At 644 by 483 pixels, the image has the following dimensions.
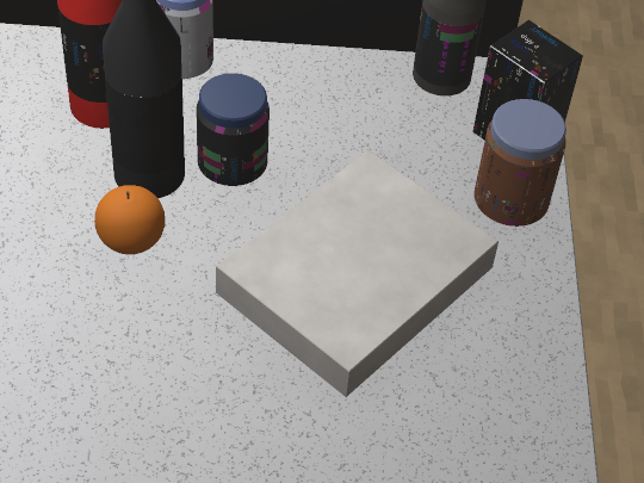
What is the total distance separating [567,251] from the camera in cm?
144.7

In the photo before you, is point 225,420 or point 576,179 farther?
point 576,179

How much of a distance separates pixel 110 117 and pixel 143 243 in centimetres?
13.4

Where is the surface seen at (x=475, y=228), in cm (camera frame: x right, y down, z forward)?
(15.7, -1.3, 140.2)

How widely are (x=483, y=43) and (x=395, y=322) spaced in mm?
840

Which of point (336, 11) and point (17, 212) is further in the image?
point (336, 11)

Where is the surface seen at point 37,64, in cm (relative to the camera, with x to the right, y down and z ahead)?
(-32.6, -20.2, 158.2)

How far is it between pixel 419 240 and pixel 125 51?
34.5cm

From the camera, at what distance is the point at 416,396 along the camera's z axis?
131.9 cm

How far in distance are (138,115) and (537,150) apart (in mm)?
399

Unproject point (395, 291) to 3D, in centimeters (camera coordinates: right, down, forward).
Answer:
(7.2, 4.9, 134.3)

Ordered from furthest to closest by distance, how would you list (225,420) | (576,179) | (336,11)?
(576,179) → (336,11) → (225,420)

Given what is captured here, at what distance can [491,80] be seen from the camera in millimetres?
1479

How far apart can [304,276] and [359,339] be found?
3.59 inches

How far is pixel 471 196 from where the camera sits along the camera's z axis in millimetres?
1490

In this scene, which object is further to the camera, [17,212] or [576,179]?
[576,179]

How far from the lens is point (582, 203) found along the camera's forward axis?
244.5 centimetres

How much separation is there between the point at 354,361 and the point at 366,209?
0.629 ft

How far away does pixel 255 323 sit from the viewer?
1.360 meters

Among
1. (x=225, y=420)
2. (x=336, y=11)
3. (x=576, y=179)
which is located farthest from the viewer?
(x=576, y=179)

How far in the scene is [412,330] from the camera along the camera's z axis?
134.8 centimetres

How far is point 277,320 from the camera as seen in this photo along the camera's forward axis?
52.11 inches

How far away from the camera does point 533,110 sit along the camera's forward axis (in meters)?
1.410
